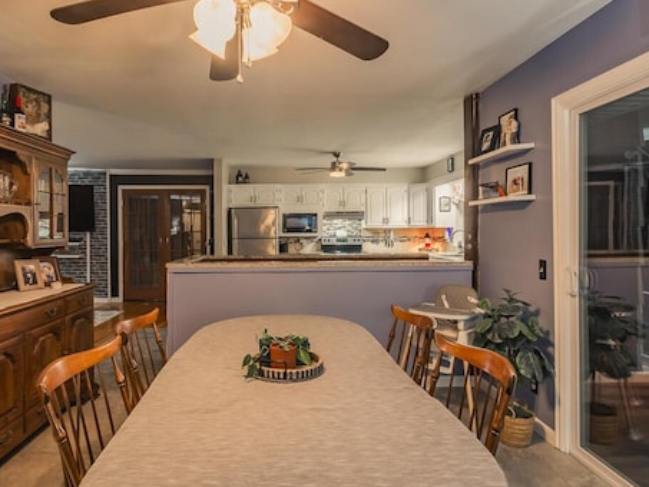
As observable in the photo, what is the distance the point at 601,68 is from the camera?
219cm

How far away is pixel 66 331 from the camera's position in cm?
271

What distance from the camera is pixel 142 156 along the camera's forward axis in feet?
19.3

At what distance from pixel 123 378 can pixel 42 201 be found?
6.98 ft

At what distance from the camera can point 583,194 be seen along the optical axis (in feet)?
7.99

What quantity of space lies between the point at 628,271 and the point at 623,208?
12.4 inches

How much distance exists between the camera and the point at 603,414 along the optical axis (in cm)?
240

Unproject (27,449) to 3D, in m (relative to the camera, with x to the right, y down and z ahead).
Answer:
(-1.75, 1.21, 2.36)

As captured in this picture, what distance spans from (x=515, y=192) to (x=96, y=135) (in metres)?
4.25

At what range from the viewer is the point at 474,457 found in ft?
3.10

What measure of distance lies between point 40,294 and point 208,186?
470 centimetres

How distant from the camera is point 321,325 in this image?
6.95 feet

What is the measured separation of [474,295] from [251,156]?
12.9 ft

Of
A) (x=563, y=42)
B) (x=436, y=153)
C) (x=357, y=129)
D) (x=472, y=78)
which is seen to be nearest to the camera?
(x=563, y=42)

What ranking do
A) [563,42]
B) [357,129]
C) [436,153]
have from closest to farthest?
[563,42], [357,129], [436,153]

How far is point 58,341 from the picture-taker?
2.61 metres

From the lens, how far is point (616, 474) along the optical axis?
7.21 feet

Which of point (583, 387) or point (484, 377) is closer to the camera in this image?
point (583, 387)

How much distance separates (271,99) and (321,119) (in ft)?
2.52

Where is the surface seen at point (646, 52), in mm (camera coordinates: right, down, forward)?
(1385, -827, 1920)

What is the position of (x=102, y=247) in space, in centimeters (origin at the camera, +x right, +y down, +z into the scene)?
(-389, 6, 708)

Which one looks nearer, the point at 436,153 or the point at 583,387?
the point at 583,387

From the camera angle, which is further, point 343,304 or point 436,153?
point 436,153
